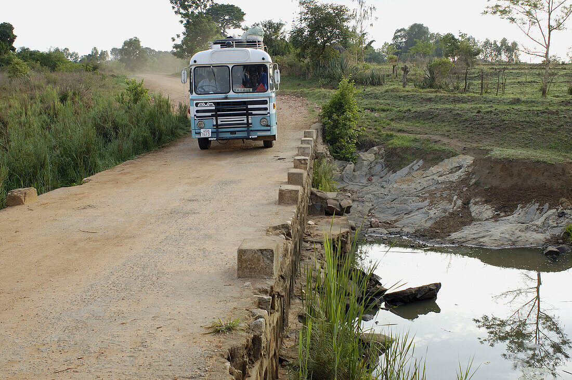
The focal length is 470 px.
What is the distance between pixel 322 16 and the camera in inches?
1050

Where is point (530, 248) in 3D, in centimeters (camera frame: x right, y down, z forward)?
(483, 116, 934)

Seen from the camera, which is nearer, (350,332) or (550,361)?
(350,332)

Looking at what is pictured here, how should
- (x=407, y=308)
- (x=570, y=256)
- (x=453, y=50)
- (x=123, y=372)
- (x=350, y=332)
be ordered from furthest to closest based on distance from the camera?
1. (x=453, y=50)
2. (x=570, y=256)
3. (x=407, y=308)
4. (x=350, y=332)
5. (x=123, y=372)

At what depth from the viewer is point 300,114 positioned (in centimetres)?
1791

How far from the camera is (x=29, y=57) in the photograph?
29734 mm

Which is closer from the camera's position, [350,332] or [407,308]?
[350,332]

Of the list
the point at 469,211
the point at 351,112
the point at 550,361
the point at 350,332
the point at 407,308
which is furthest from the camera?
the point at 351,112

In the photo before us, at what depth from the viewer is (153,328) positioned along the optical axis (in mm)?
3219

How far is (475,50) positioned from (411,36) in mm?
37885

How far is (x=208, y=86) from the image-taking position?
11039mm

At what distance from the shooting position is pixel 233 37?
13.4m

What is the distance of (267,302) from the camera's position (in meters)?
3.60

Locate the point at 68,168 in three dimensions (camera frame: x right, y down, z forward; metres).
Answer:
(-4.75, -0.48, 10.32)

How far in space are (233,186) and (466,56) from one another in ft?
79.9

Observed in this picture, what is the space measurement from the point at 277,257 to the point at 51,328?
1.80 metres

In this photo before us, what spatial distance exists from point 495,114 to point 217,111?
28.5 feet

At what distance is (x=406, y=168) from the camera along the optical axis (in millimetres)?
13109

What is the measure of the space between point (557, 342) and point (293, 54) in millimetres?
25761

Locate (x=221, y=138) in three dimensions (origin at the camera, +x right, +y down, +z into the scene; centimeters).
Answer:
(-154, -123, 1129)

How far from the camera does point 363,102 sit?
19.2 metres

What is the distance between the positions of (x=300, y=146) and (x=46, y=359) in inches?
278

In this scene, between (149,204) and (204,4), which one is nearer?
(149,204)
